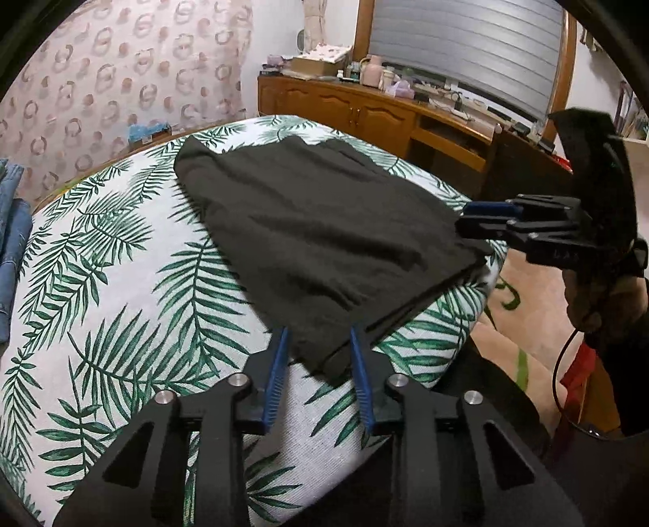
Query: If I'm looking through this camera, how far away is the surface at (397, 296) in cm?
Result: 15.0
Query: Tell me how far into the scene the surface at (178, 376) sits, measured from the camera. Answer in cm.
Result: 11.0
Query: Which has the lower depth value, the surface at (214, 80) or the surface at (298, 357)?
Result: surface at (298, 357)
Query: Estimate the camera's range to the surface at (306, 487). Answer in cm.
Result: 8.1
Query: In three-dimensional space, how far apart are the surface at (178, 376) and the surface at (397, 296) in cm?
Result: 13.5
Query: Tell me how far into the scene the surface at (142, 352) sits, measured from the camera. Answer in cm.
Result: 11.4
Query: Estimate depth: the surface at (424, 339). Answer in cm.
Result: 13.9
